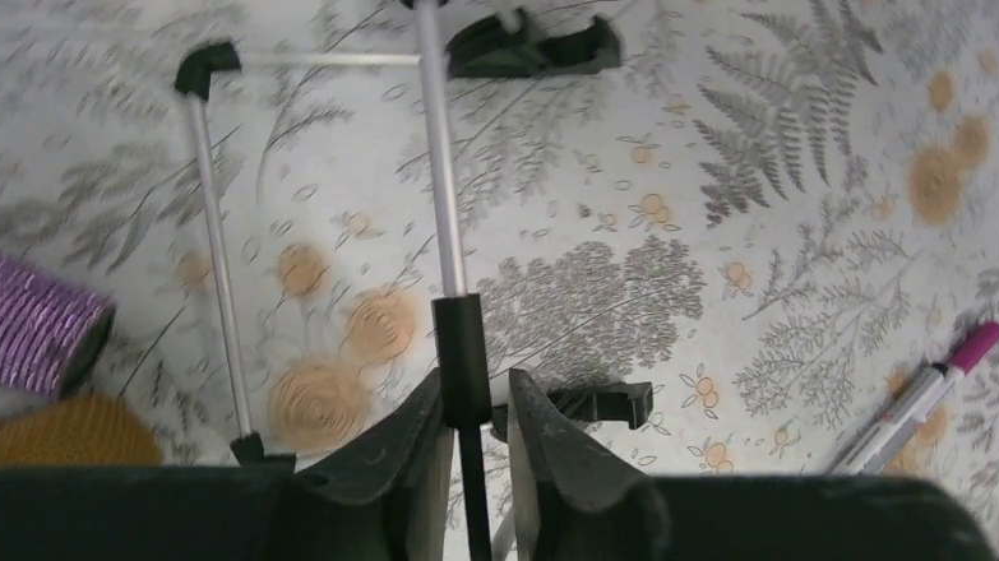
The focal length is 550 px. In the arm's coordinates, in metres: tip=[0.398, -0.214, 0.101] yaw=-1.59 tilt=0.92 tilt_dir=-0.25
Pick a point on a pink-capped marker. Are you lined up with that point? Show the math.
Pink-capped marker: at (920, 395)
Where the gripper would land if lowered vertically: (421, 358)
Error right in the picture ~ 0.289 m
Error up in the picture ~ -0.027 m
Picture right, in the arm's axes = (cos(yaw), sin(yaw)) = (cos(-1.59), sin(-1.59)) = (-0.019, -1.000)
Picture up, in the arm's axes = (-sin(yaw), cos(yaw)) = (1.000, -0.019)
Move = error right * picture right + error up * picture up = 0.289 * (-0.019, -1.000) + (-0.027) * (1.000, -0.019) = (-0.032, -0.288) m
Goal = tip + move = (0.398, -0.214) + (-0.032, -0.288) = (0.366, -0.502) m
Length of the move = sqrt((-0.032)**2 + (-0.288)**2) = 0.290 m
Lined up (within 0.02 m)? 0.290 >= 0.02, so no
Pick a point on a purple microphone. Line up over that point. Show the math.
Purple microphone: at (21, 332)
Where the gripper would land if lowered vertically: (421, 358)
Error right in the picture ~ -0.127 m
Error up in the picture ~ 0.013 m
Picture right, in the arm's axes = (cos(yaw), sin(yaw)) = (cos(-1.59), sin(-1.59)) = (-0.019, -1.000)
Picture up, in the arm's axes = (-sin(yaw), cos(yaw)) = (1.000, -0.019)
Move = error right * picture right + error up * picture up = -0.127 * (-0.019, -1.000) + 0.013 * (1.000, -0.019) = (0.015, 0.127) m
Goal = tip + move = (0.398, -0.214) + (0.015, 0.127) = (0.413, -0.087) m
Length of the move = sqrt(0.015**2 + 0.127**2) = 0.128 m
Lined up already (within 0.02 m)? 0.128 >= 0.02, so no
